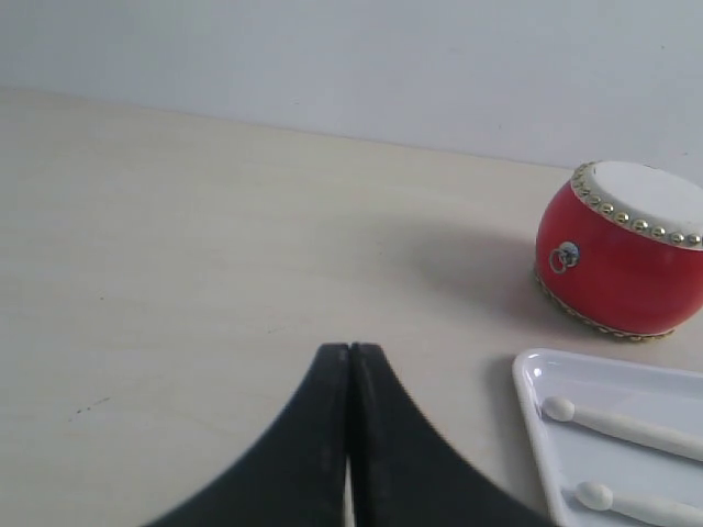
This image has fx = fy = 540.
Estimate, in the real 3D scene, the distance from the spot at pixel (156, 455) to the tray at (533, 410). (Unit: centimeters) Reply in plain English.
The real-world distance between the spot at pixel (156, 455) and the tray at (533, 410) is approximately 23.0 centimetres.

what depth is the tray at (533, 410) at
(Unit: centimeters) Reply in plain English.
From the viewpoint of this photo, the tray at (533, 410) is 35.2 centimetres away.

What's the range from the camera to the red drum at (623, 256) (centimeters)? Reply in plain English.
The distance between the lens and the red drum at (623, 256) is 40.2 centimetres.

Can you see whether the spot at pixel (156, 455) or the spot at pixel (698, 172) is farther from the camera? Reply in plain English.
Seen from the camera, of the spot at pixel (156, 455) and the spot at pixel (698, 172) the further one is the spot at pixel (698, 172).

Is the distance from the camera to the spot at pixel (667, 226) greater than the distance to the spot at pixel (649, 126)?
no

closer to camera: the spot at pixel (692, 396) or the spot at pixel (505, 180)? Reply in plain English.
Of the spot at pixel (505, 180) and the spot at pixel (692, 396), the one nearer the lens is the spot at pixel (692, 396).

